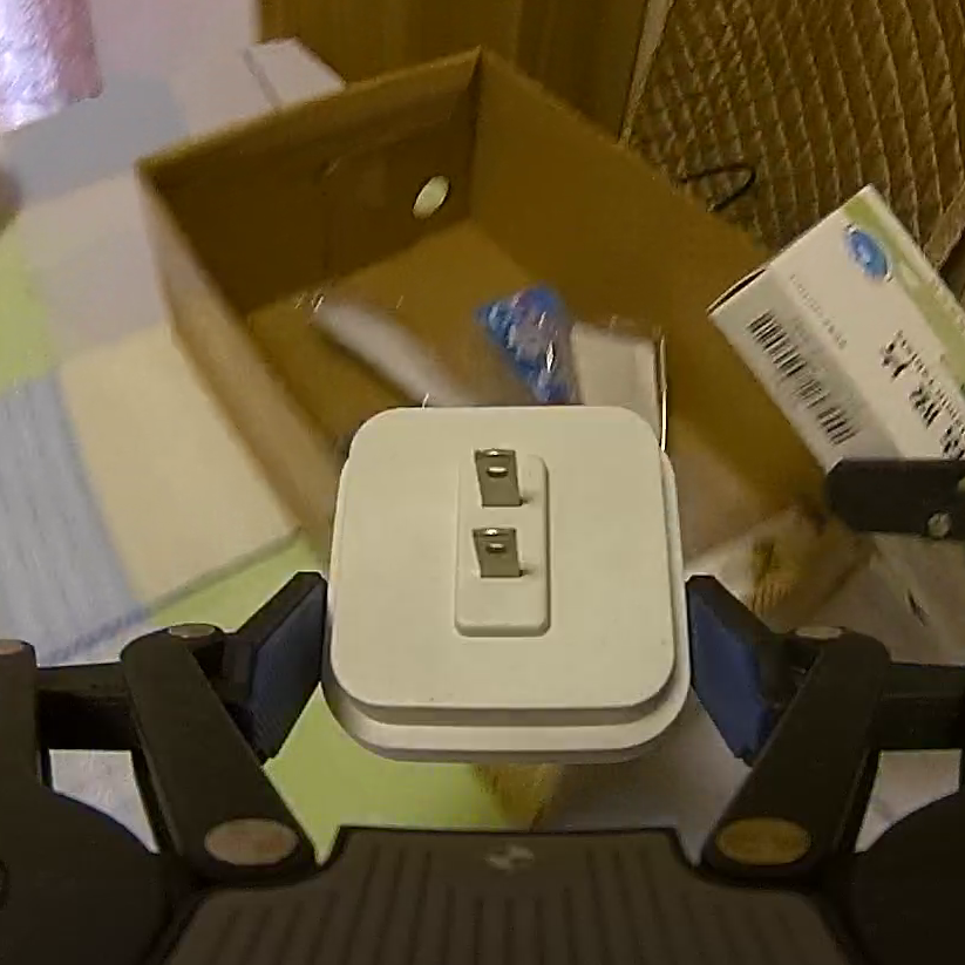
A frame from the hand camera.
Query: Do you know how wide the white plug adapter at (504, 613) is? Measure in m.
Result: Best guess: 0.053m.
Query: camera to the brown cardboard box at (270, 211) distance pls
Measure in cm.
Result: About 45.6cm from the camera.
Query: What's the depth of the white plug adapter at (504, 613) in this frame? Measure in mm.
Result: Maybe 123mm.
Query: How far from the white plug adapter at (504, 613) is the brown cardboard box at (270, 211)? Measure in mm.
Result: It's about 381mm.
